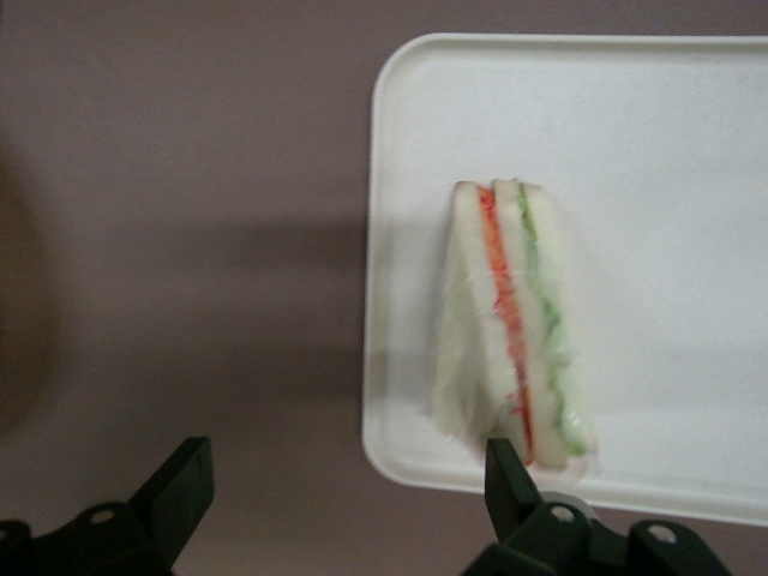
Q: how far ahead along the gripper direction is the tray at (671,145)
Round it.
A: Approximately 10 cm
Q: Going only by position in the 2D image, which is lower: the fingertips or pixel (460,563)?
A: Pixel (460,563)
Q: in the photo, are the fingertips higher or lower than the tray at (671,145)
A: Lower
